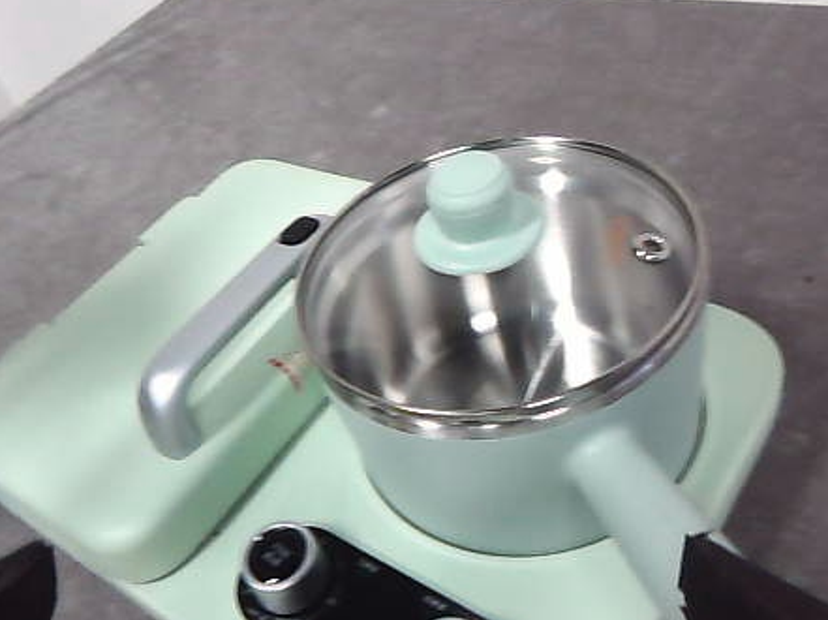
Would a sideways shift to the camera's right take the gripper toward or away from the lid?
toward
In the camera image, does the lid fail to be on the gripper's left?
yes
